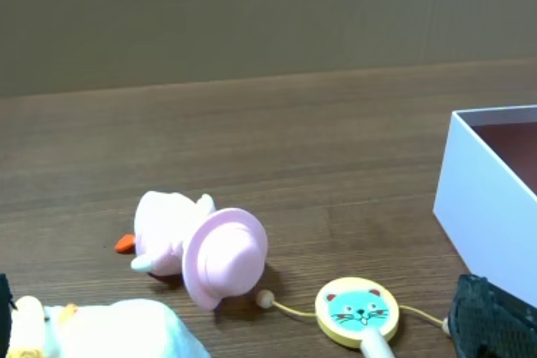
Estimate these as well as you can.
Starting from the centre of the picture, which direction leads toward the plush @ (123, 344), left or right? left
To push the plush off the farther of the photo's left and right edges, which side of it do I poke, left or right? left
